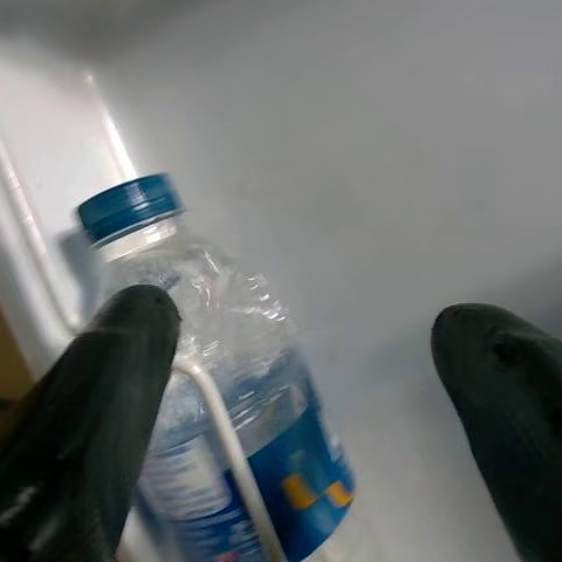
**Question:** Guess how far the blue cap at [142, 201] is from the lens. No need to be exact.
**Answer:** I'd say 6in.

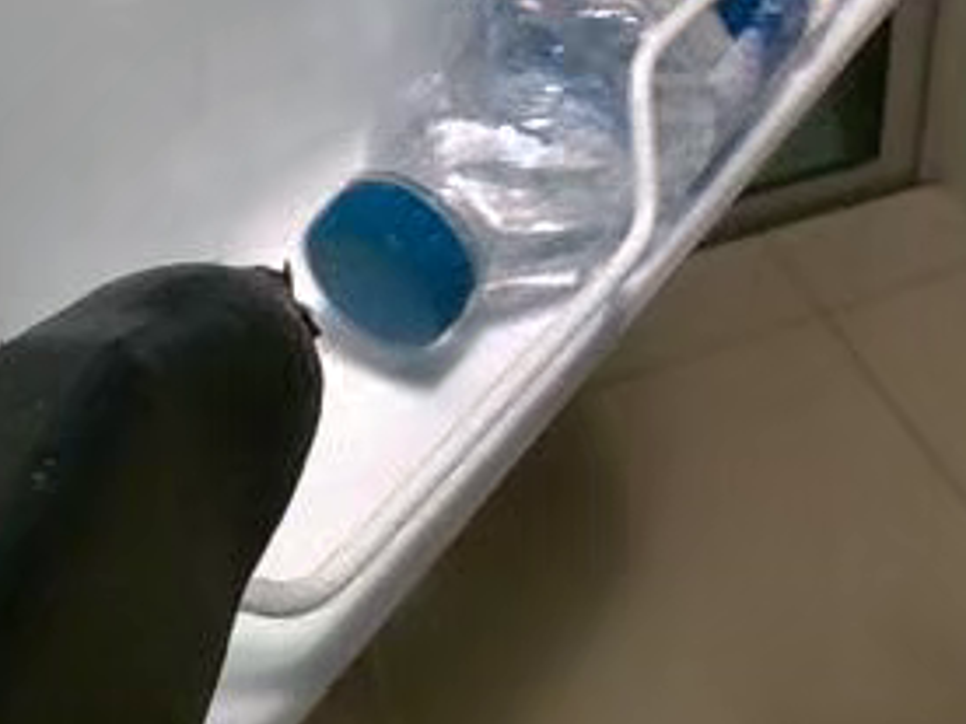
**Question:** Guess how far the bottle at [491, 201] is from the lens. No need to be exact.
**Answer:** I'd say 10in.

